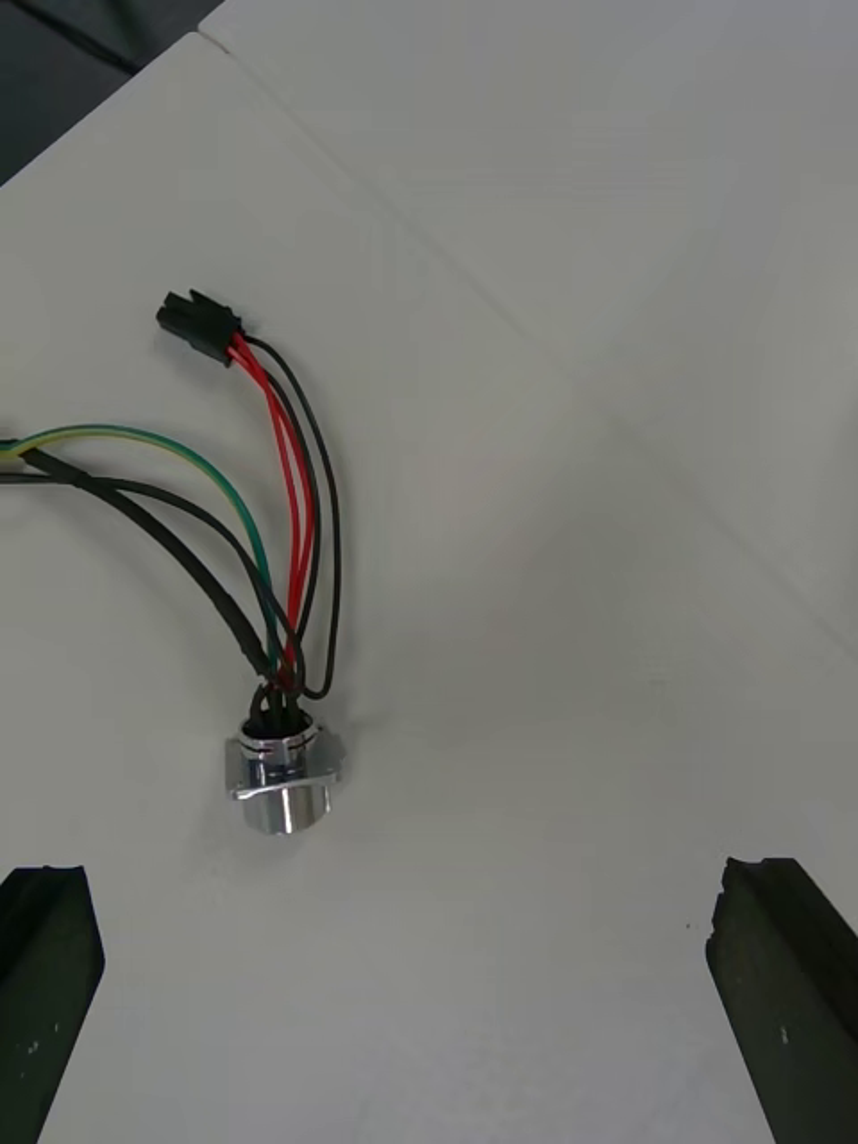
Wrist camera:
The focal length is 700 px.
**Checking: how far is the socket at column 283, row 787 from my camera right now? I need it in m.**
Approx. 0.198 m

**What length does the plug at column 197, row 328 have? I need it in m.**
Approx. 0.026 m

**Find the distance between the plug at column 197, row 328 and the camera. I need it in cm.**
Approx. 22.0 cm

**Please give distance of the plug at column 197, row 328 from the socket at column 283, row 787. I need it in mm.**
Approx. 143 mm

